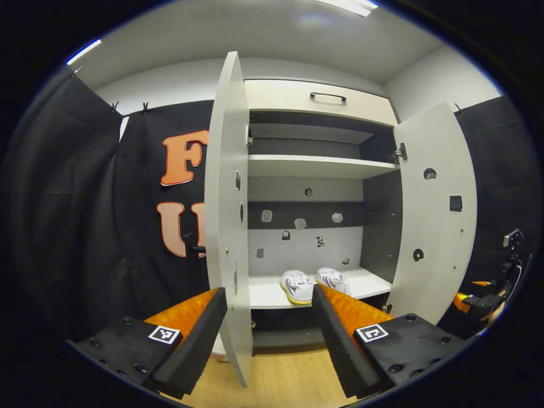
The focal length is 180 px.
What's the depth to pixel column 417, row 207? Somewhere near 15.9 in.
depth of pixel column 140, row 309 Around 24.8 in.
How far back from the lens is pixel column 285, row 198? It's 28.8 in away.
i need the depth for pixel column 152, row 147 Depth: 31.0 in.
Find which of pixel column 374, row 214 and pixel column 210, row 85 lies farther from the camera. The more distant is pixel column 210, row 85.
